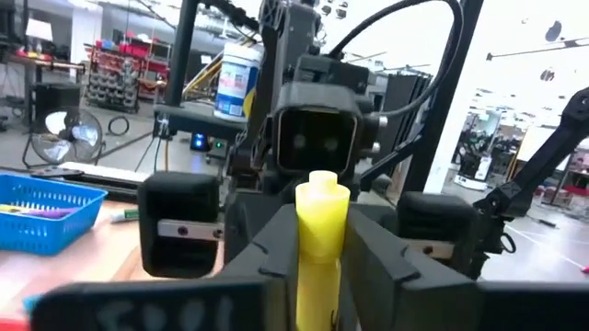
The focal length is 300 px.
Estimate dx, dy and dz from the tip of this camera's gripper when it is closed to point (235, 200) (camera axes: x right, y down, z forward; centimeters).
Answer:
(-4.2, -0.2, 4.3)

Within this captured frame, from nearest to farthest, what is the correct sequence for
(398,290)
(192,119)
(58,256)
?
1. (398,290)
2. (58,256)
3. (192,119)

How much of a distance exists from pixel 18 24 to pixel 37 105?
2.969 feet

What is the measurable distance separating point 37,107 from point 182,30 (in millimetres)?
3176

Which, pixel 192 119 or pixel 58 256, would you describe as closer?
pixel 58 256

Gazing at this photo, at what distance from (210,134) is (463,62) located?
2.208ft

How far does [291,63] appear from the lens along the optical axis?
348 mm

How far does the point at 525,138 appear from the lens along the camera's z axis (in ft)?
14.683

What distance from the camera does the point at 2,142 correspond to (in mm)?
2757

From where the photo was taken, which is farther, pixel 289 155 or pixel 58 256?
pixel 58 256

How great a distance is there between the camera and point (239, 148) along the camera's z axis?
21.36 inches

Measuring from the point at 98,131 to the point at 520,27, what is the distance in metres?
5.487

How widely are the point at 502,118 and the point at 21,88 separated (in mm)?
6323

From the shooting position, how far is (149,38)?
4081mm

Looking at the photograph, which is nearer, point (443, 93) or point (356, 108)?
point (356, 108)

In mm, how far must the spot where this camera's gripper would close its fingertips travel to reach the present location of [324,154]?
70

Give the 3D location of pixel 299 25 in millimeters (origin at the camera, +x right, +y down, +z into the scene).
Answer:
(3, -174, 360)

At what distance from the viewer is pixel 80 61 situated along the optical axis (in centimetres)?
386.5

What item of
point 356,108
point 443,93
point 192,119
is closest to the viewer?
point 356,108

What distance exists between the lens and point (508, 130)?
4521 mm

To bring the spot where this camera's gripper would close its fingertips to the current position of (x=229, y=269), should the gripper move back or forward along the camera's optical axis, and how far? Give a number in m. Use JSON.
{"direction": "back", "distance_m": 0.047}

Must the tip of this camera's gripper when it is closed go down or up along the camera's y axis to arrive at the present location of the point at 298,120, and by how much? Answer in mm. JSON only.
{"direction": "up", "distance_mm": 44}

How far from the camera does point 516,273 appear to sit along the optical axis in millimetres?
2541

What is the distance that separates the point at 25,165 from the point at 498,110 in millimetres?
5773

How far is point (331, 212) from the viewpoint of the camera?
92 millimetres

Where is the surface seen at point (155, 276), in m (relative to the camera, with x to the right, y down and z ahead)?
(-0.081, 0.061, 0.168)

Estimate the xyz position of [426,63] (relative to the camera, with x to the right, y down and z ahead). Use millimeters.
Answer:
(1818, -1468, 4162)
